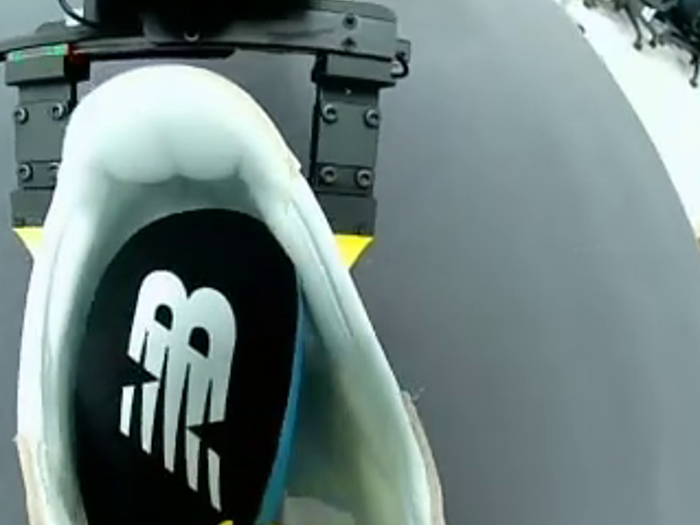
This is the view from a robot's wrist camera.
The segment joining the insole located at (185, 387) and point (317, 304) has a length of 3.8 centimetres.
The z-distance from the camera to the insole located at (185, 387) is 10.4 centimetres.
In camera coordinates, point (424, 319) has a depth of 20.8 centimetres.
Point (183, 168) has a depth from the camera of 10.5 centimetres.
As the crow flies, point (560, 25) to point (507, 71) is 16.1 centimetres.
Between point (154, 453) and point (560, 25), the one more in the foreground is point (154, 453).
From the viewpoint of this photo, point (317, 304) is 10.8 centimetres away.
The z-distance from the camera to point (102, 359) is 10.1 centimetres.
